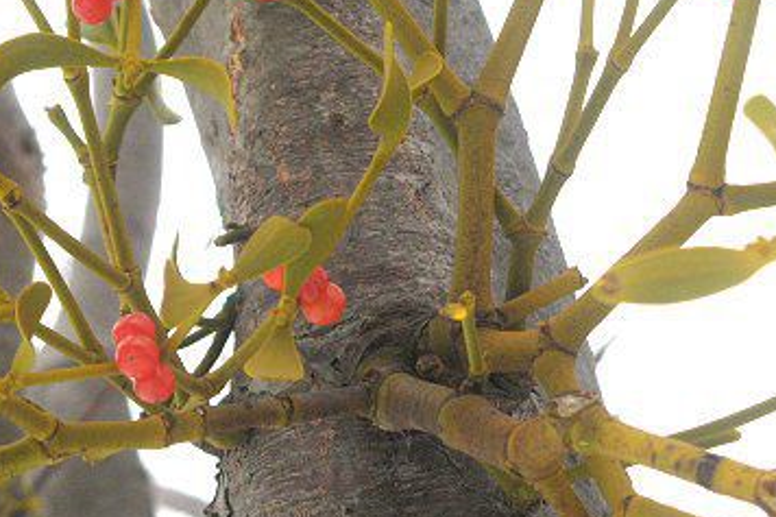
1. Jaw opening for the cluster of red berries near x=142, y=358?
0.011 m
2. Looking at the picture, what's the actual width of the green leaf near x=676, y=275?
0.011 m
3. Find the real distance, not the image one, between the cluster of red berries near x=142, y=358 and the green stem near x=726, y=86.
0.167 m
